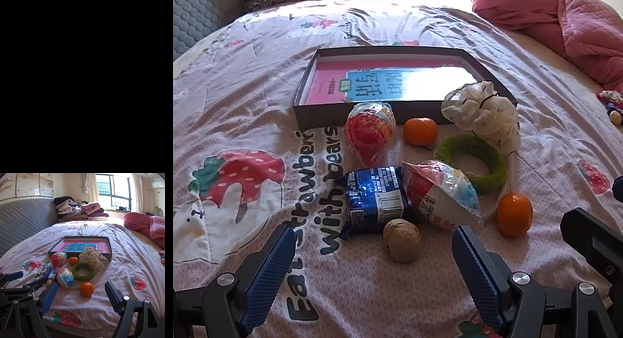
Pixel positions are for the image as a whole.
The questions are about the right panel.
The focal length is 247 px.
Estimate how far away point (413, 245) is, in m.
0.17
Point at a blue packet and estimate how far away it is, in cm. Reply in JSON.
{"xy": [376, 204], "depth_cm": 19.7}
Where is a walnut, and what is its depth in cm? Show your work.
Location: (402, 239)
Edge pixels: (382, 241), (421, 241)
Size in pixels = 421 − 382 = 39 px
Real size ≈ 2.9 cm
Depth = focal length × real size ÷ size in pixels = 247 × 2.9 ÷ 39 = 18.4 cm
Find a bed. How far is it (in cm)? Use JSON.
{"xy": [180, 112], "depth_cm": 32.8}
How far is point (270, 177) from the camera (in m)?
0.24
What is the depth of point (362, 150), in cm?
23.0
